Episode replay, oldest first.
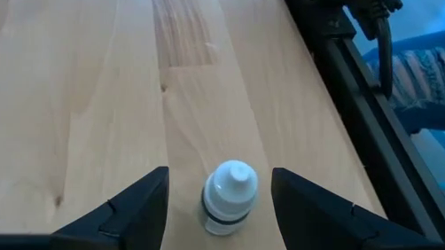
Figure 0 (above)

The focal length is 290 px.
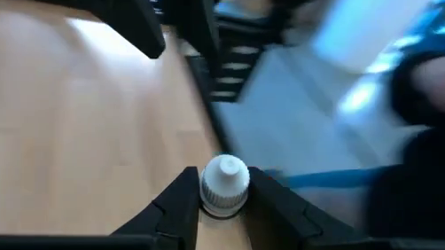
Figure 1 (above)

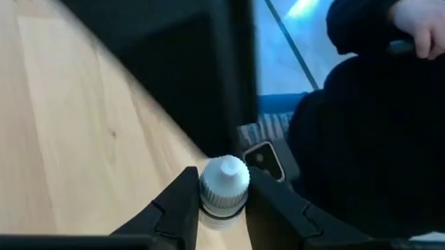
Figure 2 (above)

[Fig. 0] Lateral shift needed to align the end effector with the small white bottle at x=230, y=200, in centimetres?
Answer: Right by 0.2 centimeters.
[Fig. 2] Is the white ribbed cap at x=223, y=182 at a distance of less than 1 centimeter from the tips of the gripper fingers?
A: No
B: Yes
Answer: A
